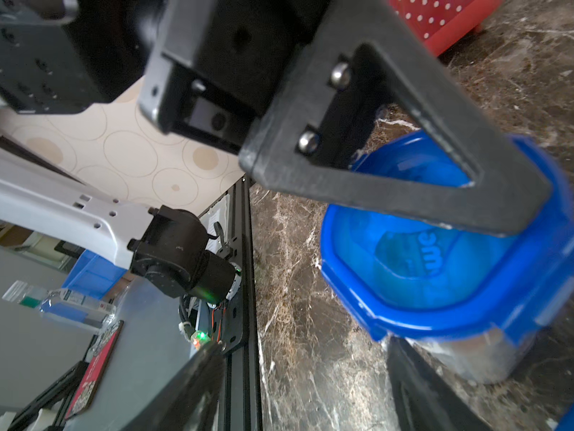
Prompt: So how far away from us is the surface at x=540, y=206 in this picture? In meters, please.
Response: 0.057 meters

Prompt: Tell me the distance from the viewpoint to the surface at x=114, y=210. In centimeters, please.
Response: 29.6 centimeters

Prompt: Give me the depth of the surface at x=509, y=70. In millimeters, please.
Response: 271 millimeters

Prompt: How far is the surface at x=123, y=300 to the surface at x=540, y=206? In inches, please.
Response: 33.1 inches

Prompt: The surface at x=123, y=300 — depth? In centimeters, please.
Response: 69.1 centimeters

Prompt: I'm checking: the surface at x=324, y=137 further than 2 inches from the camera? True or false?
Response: true

